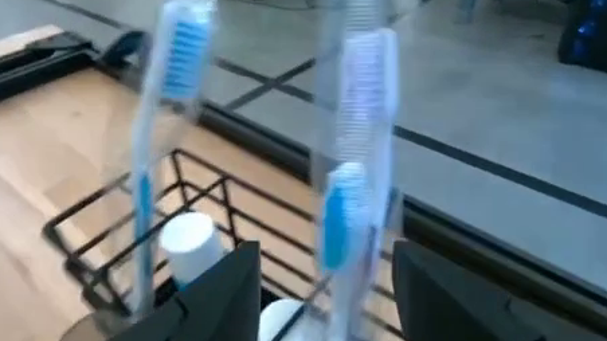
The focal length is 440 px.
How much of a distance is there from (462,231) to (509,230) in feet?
4.29

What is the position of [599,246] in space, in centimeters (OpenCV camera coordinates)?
(93.7, 24.1, 138.9)

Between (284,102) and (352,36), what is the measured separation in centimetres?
200.7

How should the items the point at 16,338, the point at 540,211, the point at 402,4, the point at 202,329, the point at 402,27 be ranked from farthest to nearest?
1. the point at 402,4
2. the point at 402,27
3. the point at 540,211
4. the point at 16,338
5. the point at 202,329

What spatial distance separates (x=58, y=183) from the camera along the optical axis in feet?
1.18

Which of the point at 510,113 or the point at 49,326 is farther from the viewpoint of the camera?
the point at 510,113

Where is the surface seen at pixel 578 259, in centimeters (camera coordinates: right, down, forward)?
(84.5, 27.6, 134.8)

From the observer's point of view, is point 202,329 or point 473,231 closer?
point 202,329

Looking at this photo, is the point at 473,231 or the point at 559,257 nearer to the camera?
the point at 473,231

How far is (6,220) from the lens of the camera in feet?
1.06

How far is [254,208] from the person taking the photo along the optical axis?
1.080 ft

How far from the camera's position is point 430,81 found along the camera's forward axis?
2263mm

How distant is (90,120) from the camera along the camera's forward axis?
437mm

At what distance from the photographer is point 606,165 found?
169.8 centimetres

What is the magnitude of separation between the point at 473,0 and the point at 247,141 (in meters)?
2.92

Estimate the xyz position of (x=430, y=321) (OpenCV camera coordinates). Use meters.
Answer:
(0.025, 0.030, 0.086)

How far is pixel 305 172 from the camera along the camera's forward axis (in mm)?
346

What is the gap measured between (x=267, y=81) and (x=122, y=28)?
1.31 metres

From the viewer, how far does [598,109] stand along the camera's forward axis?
201.5 cm

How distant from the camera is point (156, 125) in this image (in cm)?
15.0

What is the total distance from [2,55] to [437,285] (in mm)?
608

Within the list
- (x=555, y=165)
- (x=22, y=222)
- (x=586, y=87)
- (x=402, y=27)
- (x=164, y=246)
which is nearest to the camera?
(x=164, y=246)

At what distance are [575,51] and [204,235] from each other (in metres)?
2.69
